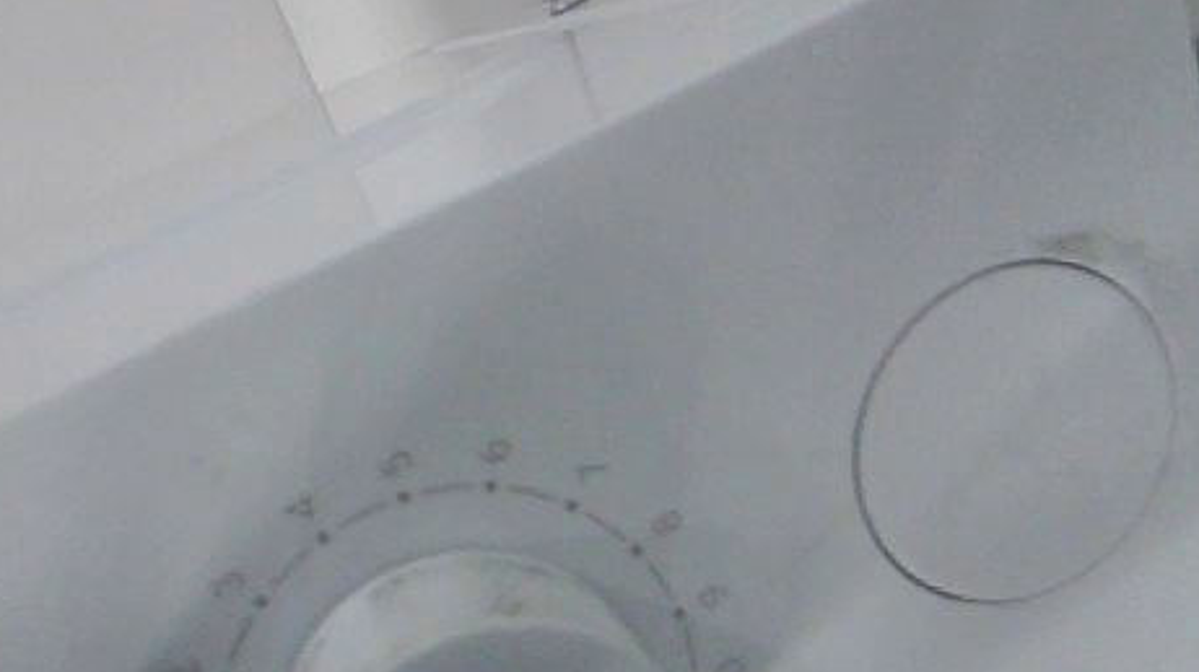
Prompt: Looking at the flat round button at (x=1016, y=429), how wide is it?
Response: 35 mm

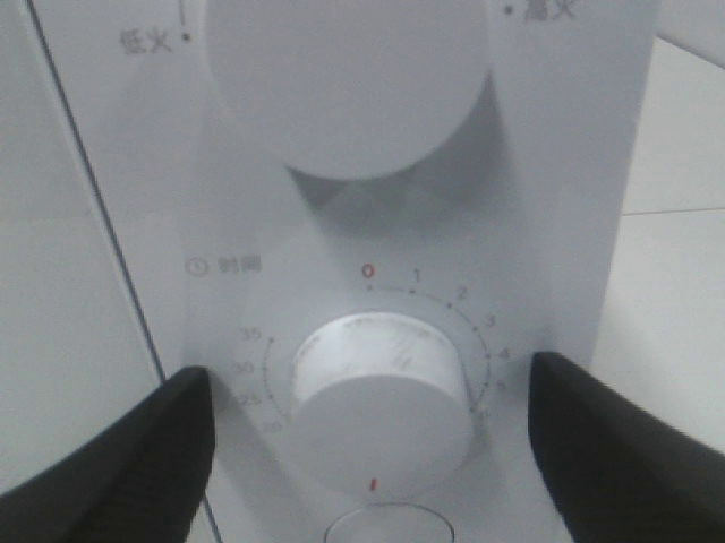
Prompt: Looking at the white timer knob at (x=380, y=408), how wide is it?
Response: 34 mm

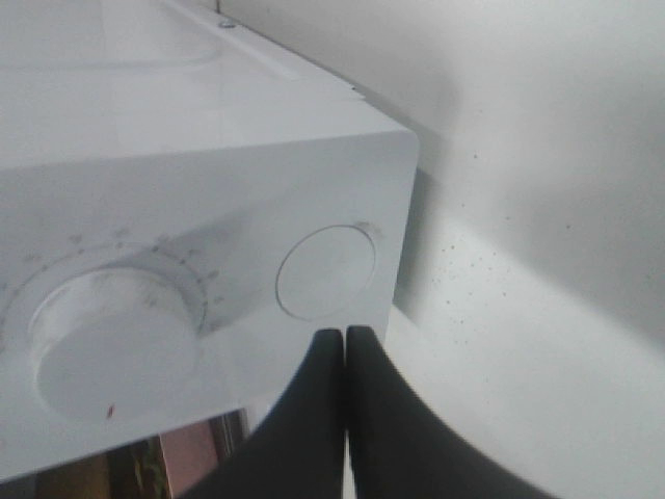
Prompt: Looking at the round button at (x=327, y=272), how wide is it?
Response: 34 mm

